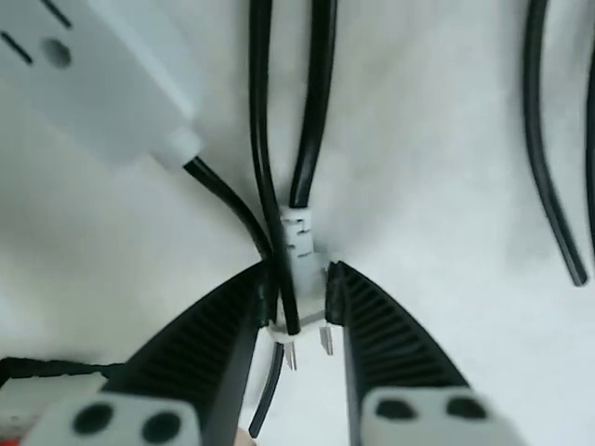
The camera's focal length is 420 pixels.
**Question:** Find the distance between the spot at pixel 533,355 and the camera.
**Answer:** 12.6 centimeters.

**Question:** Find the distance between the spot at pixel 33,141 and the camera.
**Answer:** 10.5 centimeters.

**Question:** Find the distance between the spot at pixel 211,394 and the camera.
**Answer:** 8.3 centimeters.

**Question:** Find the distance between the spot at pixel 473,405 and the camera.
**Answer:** 7.4 centimeters.

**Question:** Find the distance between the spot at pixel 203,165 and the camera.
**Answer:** 10.0 centimeters.

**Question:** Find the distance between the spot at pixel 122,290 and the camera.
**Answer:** 13.3 centimeters.

